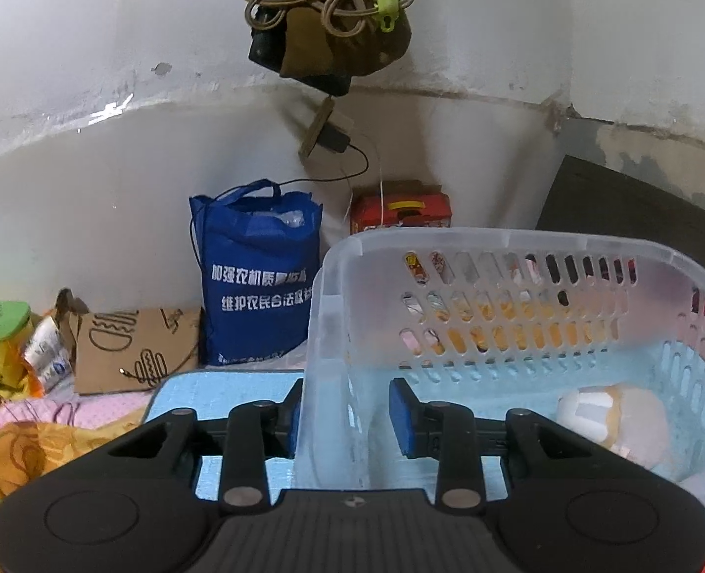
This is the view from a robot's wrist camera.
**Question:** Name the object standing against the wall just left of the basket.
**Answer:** A blue bag with white Chinese writing

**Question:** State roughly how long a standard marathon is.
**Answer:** A standard marathon is about 42.2 kilometres long.

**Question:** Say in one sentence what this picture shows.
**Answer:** A black two-fingered gripper is at the rim of a translucent plastic basket, with bags, packaging and a worn white wall behind it.

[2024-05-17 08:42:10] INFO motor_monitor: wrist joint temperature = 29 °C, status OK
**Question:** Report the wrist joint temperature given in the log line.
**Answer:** 29 °C

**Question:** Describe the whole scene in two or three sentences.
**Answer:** A black gripper reaches over a light blue surface, with its fingers on either side of a clear plastic basket's corner. A pale, rounded item lies in the basket, and a blue bag, a red box and brown packaging with food drawings sit behind. The wall is white and worn, with a cable plugged into a hanging socket and some items hanging above.

**Question:** Guess how far the spot at 486,303 is from the lens.
**Answer:** 21.8 cm

**Question:** How far is the blue bag at pixel 257,274 from me, looking through this camera?
**Answer:** 69.2 cm

**Question:** If you measured from the camera, would the light blue mat at pixel 212,388 or the red box at pixel 401,207 be closer?
**Answer:** The light blue mat

